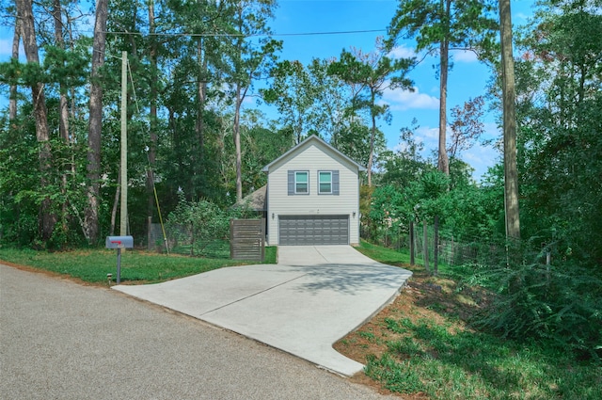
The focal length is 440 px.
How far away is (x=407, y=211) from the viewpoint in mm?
20750

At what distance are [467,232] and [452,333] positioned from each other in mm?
11726

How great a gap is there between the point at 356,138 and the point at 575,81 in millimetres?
29834

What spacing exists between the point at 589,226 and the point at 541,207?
1.82m

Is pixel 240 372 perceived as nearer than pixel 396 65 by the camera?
Yes

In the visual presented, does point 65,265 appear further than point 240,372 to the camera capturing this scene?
Yes

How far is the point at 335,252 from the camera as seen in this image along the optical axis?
21469mm

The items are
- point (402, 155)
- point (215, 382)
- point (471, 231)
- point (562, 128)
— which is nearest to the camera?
point (215, 382)

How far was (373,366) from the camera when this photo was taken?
15.8 ft

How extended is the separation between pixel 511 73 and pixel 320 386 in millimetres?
6264

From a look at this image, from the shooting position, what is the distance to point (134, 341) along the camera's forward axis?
5.51 metres

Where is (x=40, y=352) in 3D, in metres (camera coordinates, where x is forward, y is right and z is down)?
(5.05, -2.99, 1.75)

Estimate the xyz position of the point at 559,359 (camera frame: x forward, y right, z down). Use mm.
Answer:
(5711, 3354, 2065)

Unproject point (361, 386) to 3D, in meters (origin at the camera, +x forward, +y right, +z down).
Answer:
(4.31, 0.60, 1.83)

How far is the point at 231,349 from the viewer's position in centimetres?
526

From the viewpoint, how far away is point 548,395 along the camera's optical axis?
13.9 ft

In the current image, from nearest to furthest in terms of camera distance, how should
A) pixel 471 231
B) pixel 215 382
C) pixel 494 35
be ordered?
pixel 215 382
pixel 471 231
pixel 494 35

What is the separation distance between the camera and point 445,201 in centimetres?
1894

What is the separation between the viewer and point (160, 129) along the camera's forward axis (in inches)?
1156

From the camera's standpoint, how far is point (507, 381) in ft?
14.9

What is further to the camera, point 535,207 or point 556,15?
point 556,15

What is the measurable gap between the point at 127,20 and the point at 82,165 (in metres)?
12.7

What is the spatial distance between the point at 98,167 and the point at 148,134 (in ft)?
25.5
